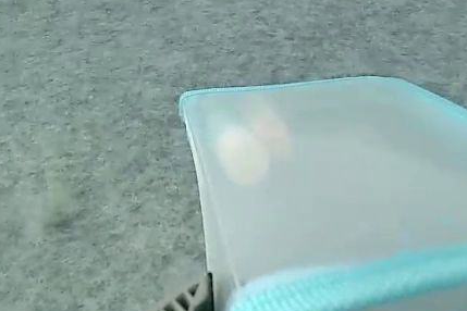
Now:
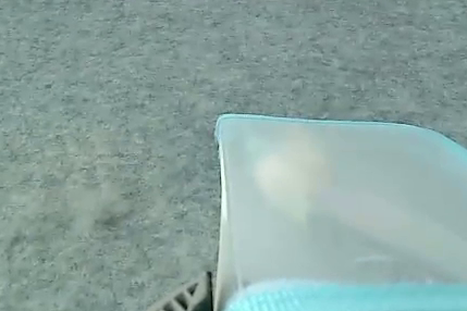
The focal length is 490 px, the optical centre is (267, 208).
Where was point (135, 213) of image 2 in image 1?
[88, 212]
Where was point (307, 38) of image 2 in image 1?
[250, 11]
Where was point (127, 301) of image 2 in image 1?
[88, 302]
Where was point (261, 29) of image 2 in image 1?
[203, 8]
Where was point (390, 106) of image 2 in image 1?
[340, 70]
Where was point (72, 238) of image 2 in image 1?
[25, 246]
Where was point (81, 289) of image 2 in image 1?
[39, 297]
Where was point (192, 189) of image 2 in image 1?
[145, 180]
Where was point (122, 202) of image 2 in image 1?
[74, 202]
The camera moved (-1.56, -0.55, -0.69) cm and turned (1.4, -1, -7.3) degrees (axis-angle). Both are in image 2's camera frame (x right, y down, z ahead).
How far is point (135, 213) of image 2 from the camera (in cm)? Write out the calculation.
Match in image 1: (88, 212)
Lens distortion: small
Without the rotation = (88, 212) rotated by (-1.4, 1, 7.3) degrees = (98, 202)
Shift in x = 98 - 135 = -37 px
Pixels from centre = 98 - 267 = -169 px
Depth = (focal length * move right - pixels from centre * move ahead) / shift = (490 * (-1.56) - (-169) * (-0.69)) / (-37) = (-764.4 - 116.61) / (-37) = -881.01 / (-37) = 23.8 cm
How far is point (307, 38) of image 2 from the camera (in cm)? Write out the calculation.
Match in image 1: (250, 11)
Lens distortion: small
Without the rotation = (250, 11) rotated by (-1.4, 1, 7.3) degrees = (283, 25)
Shift in x = 283 - 307 = -24 px
Pixels from centre = 283 - 267 = 16 px
Depth = (focal length * move right - pixels from centre * move ahead) / shift = (490 * (-1.56) - 16 * (-0.69)) / (-24) = (-764.4 - (-11.04)) / (-24) = -753.36 / (-24) = 31.4 cm
